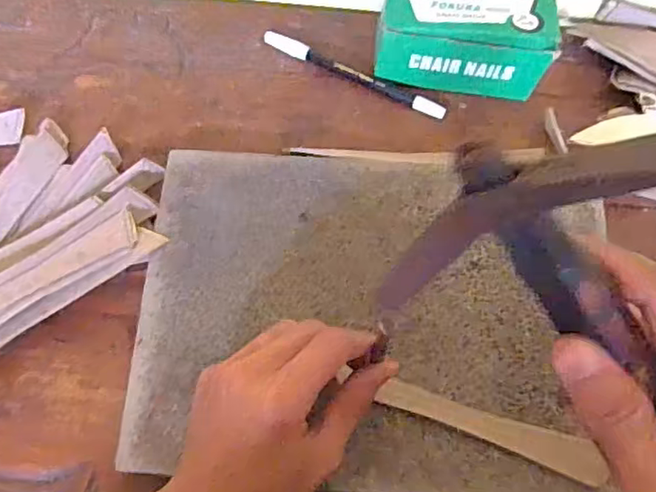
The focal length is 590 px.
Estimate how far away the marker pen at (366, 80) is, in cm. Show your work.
Edge pixels: (263, 35), (446, 116)
True size across the line of sight: about 15.0 cm
Apparent size = sqrt((446 - 263)^2 + (116 - 35)^2) = 200 px
Depth = focal length * true size / apparent size = 590 * 15.0 / 200 = 44.2 cm
